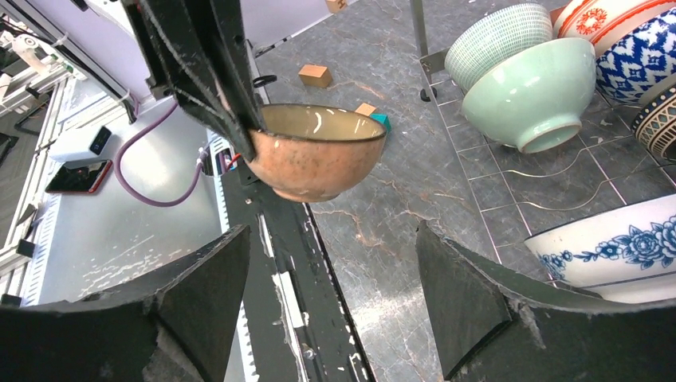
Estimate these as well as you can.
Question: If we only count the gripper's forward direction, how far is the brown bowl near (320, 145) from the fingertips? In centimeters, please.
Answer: 9.7cm.

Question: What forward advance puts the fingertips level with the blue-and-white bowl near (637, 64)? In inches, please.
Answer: 7.2in.

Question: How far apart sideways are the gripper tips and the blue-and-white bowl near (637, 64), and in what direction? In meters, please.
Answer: Right by 0.254m.

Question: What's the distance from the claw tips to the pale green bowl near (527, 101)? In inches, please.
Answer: 9.2in.

